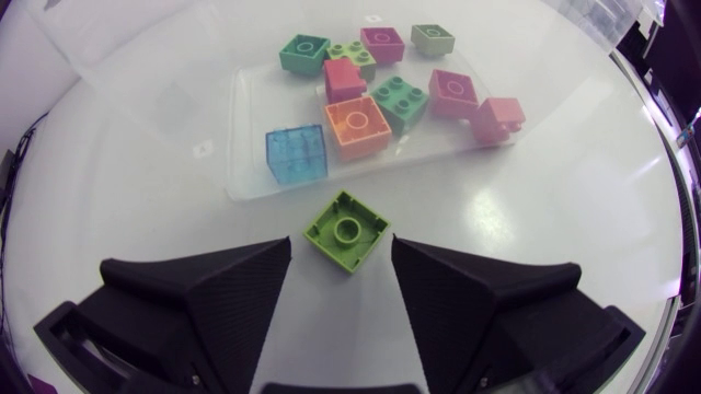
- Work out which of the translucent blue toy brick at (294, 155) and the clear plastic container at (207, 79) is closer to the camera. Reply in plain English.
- Closer: the translucent blue toy brick
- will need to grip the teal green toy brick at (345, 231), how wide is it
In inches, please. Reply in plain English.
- I'd estimate 1.3 in.
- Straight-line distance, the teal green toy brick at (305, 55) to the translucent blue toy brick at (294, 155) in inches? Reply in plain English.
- About 4.0 in apart.
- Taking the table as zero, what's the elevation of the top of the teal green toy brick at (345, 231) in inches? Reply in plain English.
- It reaches 0.9 in.
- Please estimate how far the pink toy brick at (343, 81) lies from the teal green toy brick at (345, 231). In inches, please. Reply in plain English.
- My estimate is 3.7 in.
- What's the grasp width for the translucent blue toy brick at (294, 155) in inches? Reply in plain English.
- 1.2 in wide.
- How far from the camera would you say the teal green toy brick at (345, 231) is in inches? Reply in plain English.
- That's 4.9 in.
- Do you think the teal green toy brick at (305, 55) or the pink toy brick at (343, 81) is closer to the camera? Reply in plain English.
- Closer: the pink toy brick
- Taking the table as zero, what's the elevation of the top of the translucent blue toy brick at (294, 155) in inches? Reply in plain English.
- It reaches 1.3 in.
